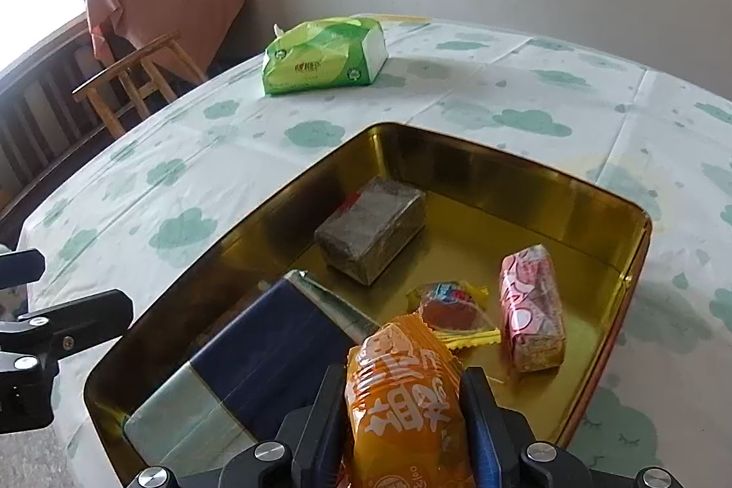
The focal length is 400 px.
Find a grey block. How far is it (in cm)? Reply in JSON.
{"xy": [371, 227], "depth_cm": 20.7}
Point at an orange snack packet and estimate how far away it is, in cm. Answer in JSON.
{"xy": [405, 417], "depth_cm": 9.4}
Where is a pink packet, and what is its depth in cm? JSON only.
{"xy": [532, 310], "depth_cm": 15.8}
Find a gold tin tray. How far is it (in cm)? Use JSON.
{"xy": [537, 173], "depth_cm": 19.6}
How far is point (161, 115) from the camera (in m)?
0.47
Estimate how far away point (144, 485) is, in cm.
6.0
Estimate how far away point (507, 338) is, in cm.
17.0
